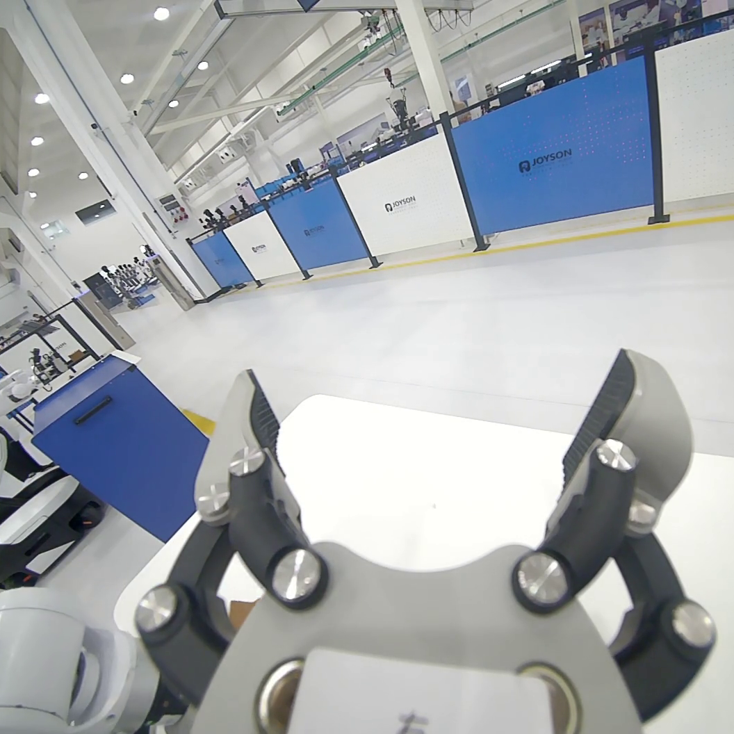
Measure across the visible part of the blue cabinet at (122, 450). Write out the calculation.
True size ~ 41.9 cm
Edges: (87, 489), (169, 400)
Size in the image = sqrt((169 - 87)**2 + (489 - 400)**2) = 121 px
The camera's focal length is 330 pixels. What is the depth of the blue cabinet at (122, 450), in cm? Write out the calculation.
Depth = focal length * true size / size in the image = 330 * 41.9 / 121 = 114.3 cm
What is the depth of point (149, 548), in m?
1.550
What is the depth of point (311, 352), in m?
2.842
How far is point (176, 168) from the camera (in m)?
6.026
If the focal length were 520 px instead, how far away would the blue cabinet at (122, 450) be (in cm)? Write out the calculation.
Depth = focal length * true size / size in the image = 520 * 41.9 / 121 = 180.1 cm
